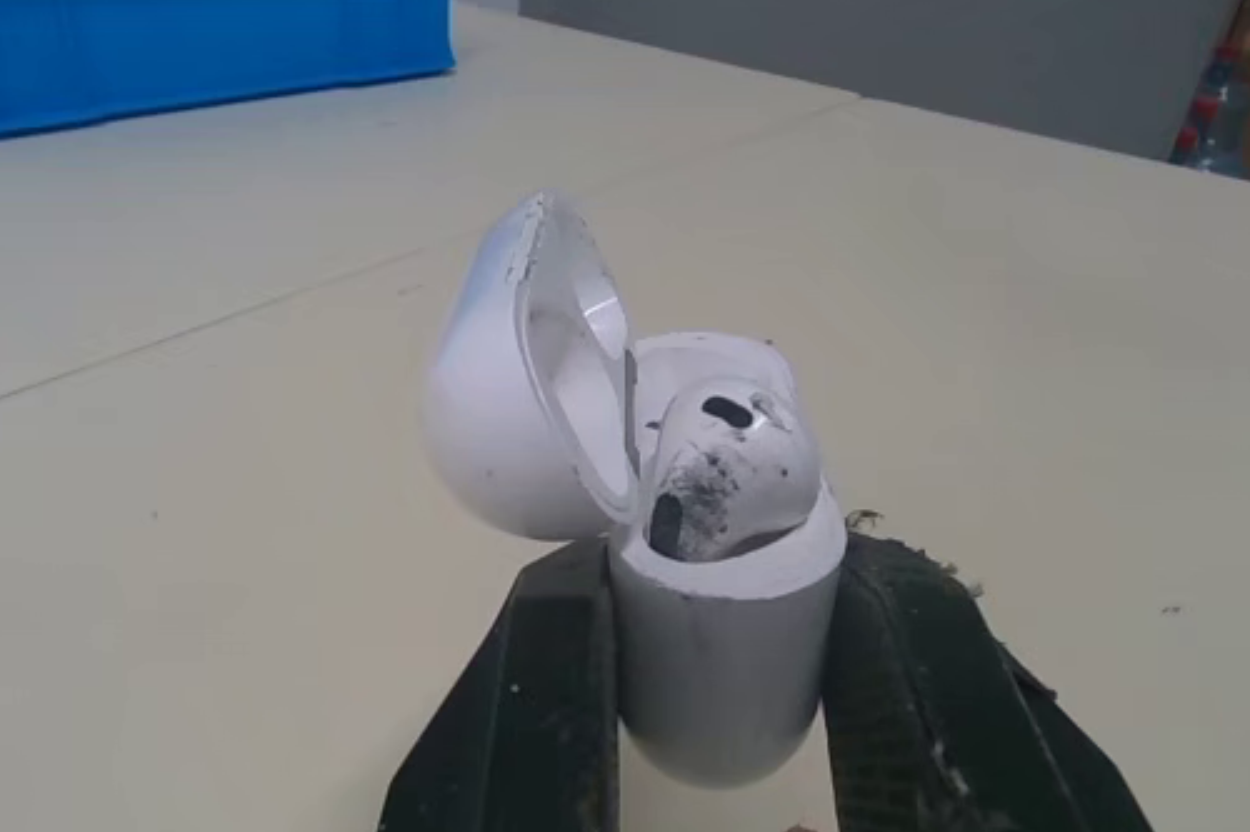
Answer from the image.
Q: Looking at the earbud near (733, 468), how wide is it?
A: 1.3 cm
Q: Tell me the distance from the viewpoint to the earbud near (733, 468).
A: 7.5 cm
